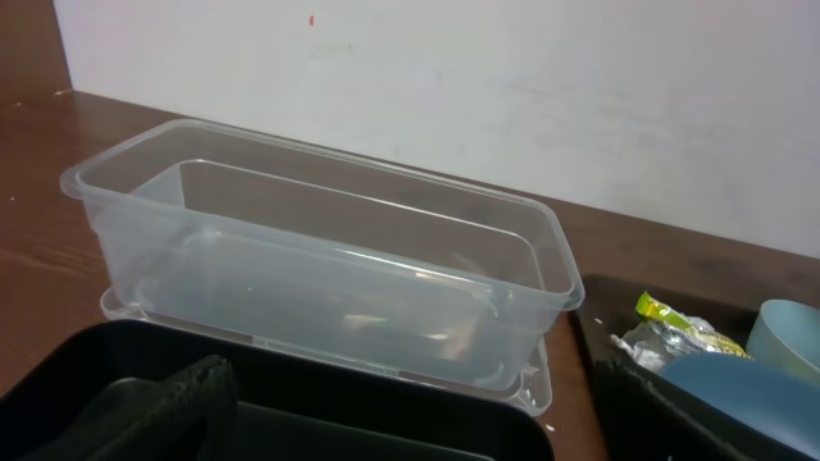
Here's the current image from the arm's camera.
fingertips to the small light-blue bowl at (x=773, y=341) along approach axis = 20 cm
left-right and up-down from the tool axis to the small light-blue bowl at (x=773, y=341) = 30 cm right, 16 cm down
